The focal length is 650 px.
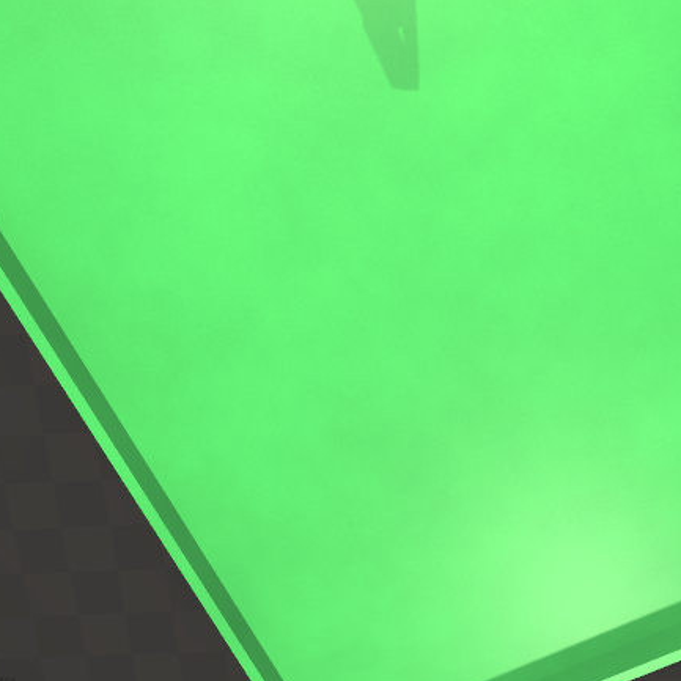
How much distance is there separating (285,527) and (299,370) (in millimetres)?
54

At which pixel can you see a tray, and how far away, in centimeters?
(411, 290), 19.7 centimeters

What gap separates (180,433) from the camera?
0.695ft

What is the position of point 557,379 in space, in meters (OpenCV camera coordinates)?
(0.067, 0.012, 0.199)

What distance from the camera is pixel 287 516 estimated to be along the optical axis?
21.5 cm

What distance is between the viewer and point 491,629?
217mm

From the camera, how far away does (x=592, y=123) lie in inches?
7.26

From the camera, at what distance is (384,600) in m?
0.218

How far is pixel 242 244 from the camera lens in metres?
0.199

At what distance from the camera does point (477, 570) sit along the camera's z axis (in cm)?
21.3

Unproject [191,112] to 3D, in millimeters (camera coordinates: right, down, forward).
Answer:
(-43, -65, 193)

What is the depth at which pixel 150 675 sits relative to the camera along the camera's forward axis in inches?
9.23

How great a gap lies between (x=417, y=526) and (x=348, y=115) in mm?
130
